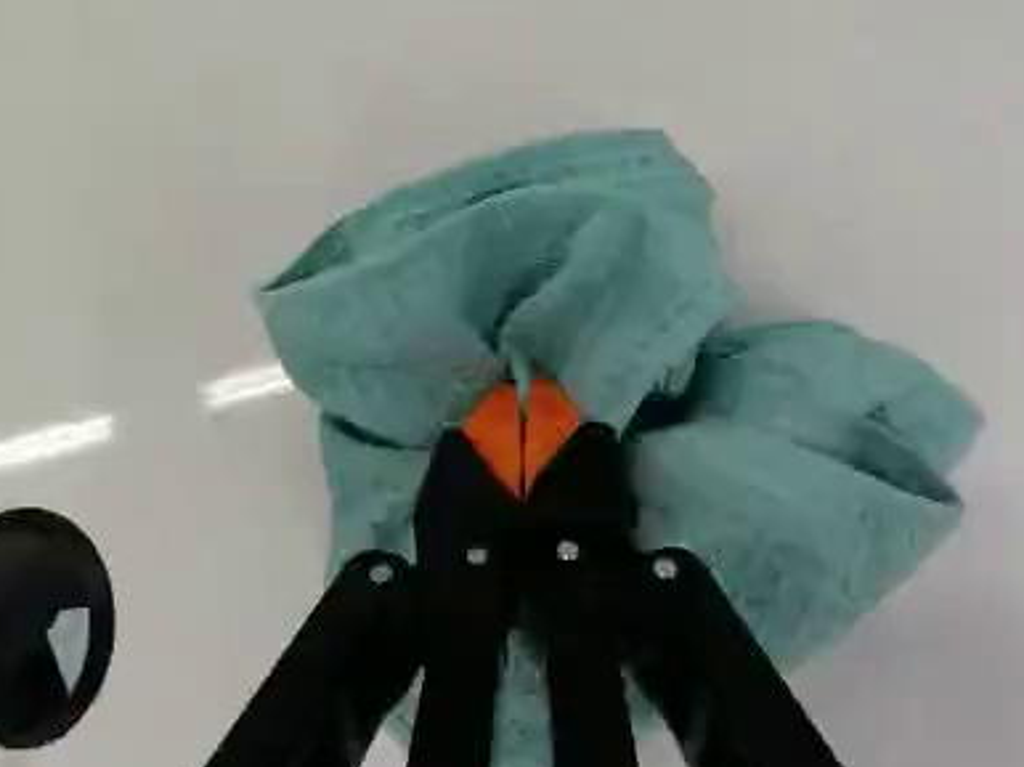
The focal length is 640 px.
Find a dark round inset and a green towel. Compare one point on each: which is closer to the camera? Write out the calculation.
Dark round inset: pixel (22, 627), depth: about 23.7 cm
Green towel: pixel (561, 261), depth: about 17.3 cm
Compare the depths: 17.3 < 23.7
Answer: green towel
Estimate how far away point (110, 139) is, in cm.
26.6
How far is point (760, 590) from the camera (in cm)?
15.9
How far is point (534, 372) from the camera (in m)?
0.167
